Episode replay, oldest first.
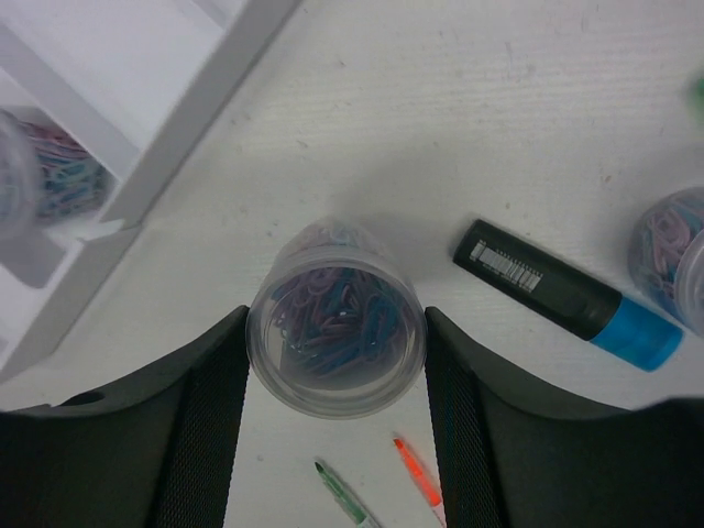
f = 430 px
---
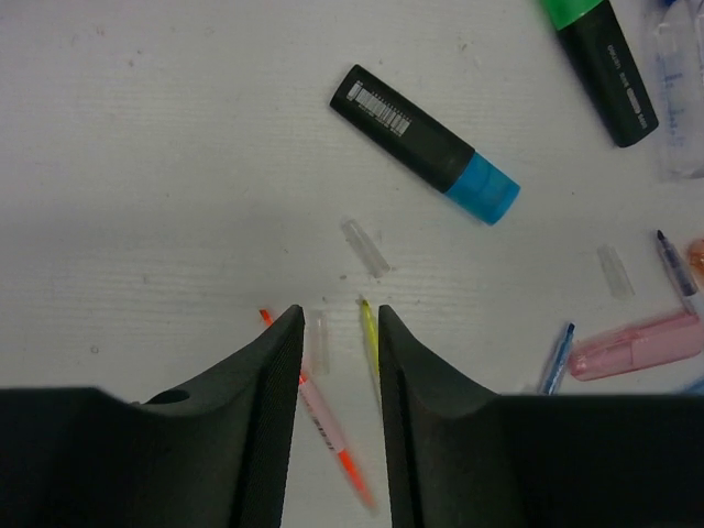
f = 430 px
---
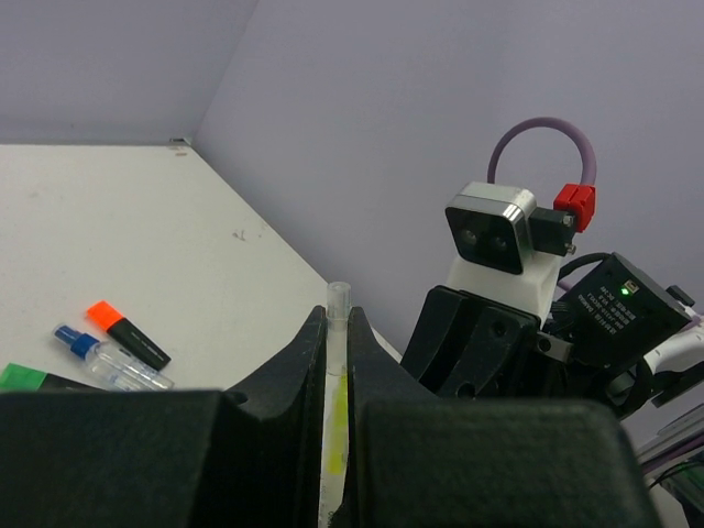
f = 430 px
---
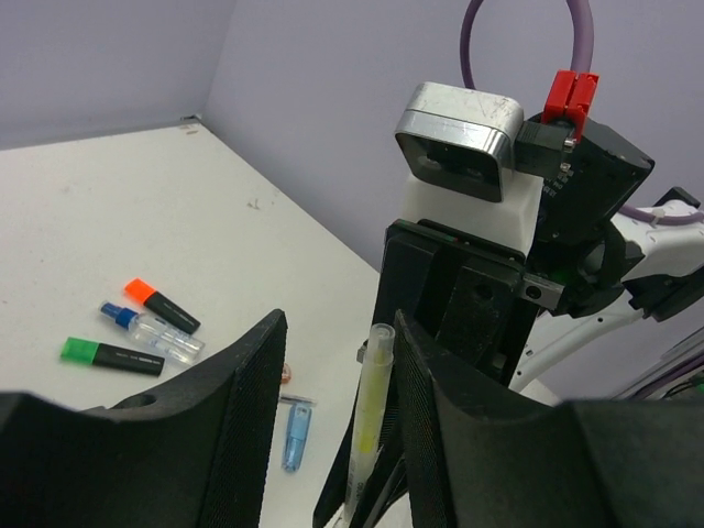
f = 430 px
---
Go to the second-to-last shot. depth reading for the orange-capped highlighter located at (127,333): 18.9 inches
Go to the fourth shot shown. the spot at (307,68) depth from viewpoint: 32.6 inches
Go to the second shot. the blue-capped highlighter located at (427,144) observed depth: 8.3 inches
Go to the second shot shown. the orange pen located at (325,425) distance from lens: 9.7 inches
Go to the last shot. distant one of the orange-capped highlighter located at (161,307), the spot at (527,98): the spot at (527,98)
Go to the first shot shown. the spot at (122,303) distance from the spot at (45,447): 9.0 inches
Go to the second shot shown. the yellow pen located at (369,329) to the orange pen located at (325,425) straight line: 2.4 inches
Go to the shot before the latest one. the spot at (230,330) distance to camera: 23.4 inches
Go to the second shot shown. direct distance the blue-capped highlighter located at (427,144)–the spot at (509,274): 3.5 inches
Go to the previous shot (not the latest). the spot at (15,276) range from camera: 18.4 inches
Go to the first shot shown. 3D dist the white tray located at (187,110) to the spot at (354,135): 3.0 inches
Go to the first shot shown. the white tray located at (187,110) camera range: 7.3 inches
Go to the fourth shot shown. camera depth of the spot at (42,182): 24.5 inches
